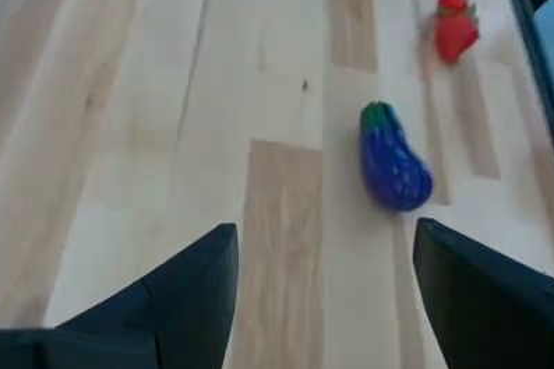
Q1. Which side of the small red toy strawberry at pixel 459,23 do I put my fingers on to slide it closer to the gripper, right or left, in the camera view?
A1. right

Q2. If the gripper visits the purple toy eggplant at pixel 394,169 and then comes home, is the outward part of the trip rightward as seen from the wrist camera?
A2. yes

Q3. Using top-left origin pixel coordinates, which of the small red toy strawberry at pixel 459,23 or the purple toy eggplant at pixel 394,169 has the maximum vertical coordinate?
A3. the purple toy eggplant

